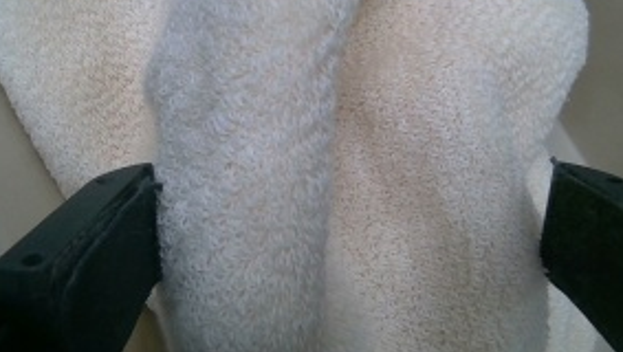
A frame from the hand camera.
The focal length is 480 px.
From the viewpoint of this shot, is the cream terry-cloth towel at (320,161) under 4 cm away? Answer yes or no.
No.
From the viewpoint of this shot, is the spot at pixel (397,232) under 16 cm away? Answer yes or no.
Yes.
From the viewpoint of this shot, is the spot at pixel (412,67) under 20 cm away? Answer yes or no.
Yes.
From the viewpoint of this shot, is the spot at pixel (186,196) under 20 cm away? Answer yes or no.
Yes.
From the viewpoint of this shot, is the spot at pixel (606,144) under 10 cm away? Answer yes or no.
No.
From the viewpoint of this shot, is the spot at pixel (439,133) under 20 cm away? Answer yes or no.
Yes.
